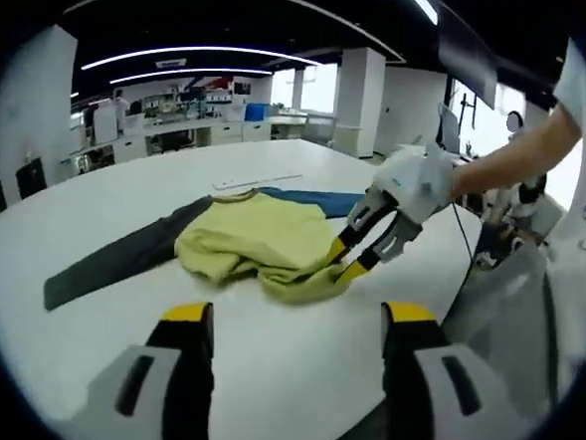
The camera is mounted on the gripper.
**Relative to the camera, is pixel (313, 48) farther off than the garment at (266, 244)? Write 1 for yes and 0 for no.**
1

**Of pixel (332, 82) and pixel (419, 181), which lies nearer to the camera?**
Pixel (419, 181).

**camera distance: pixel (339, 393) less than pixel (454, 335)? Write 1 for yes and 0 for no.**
1

